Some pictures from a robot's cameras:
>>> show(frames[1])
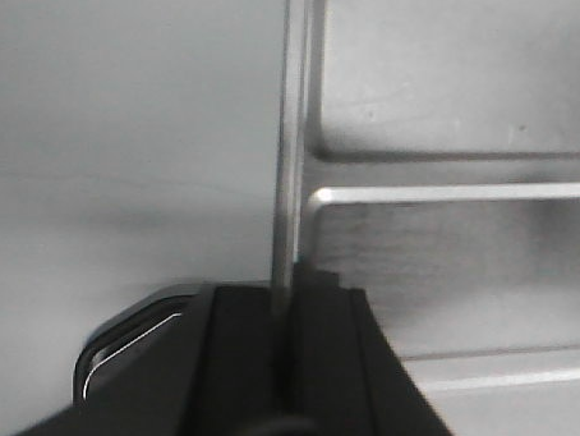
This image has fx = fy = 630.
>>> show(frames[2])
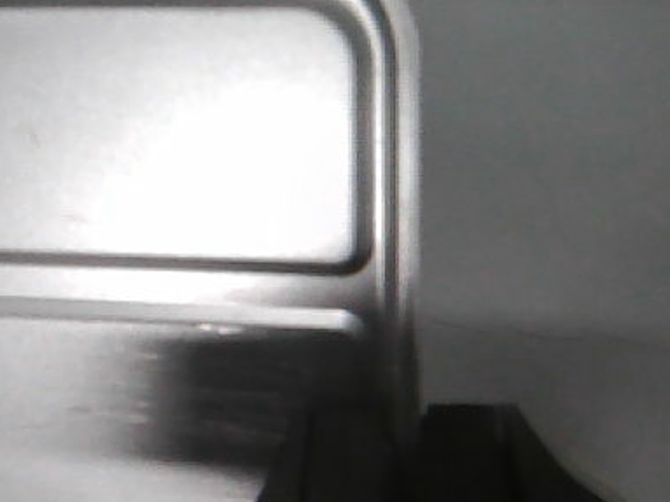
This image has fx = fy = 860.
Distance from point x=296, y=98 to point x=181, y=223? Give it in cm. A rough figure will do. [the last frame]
2
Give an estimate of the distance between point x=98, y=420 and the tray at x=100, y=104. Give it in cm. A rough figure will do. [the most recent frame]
5
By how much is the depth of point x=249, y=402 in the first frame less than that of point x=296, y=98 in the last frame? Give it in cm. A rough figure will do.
3
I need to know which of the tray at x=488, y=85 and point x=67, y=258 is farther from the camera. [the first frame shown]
point x=67, y=258
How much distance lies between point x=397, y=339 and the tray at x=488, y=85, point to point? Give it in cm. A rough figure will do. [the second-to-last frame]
6
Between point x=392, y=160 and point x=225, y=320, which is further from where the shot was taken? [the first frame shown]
point x=392, y=160
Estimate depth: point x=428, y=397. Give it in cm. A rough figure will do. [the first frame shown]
15
